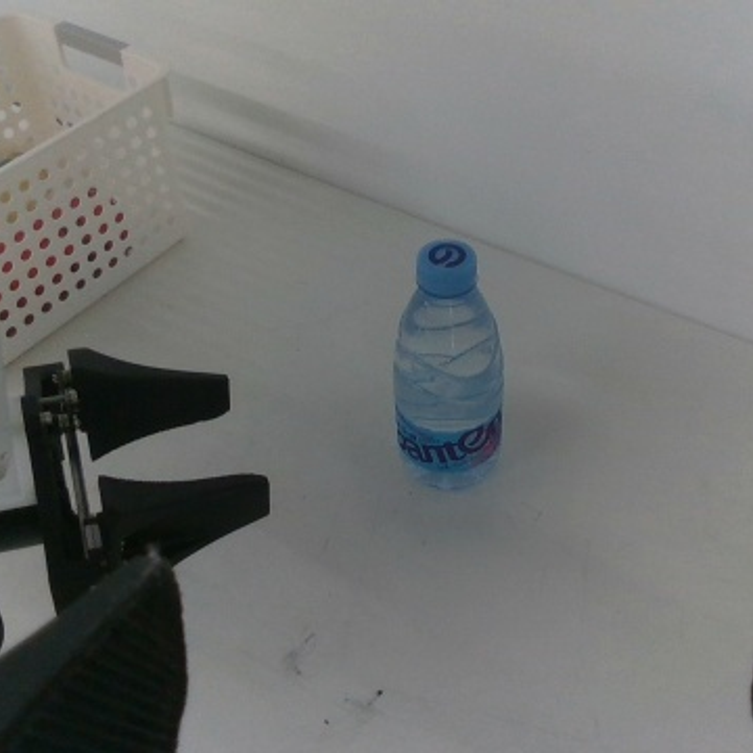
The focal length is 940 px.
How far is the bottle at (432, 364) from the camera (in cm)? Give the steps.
Physical span ≈ 6.1 cm
Edge pixels: (394, 364), (503, 364)
Span in pixels = 503 − 394 = 109 px
Distance = focal length × physical span / span in pixels = 940 × 6.1 / 109 = 52.6 cm
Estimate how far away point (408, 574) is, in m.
0.553
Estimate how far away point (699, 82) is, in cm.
58.3
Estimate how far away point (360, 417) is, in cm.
63.6
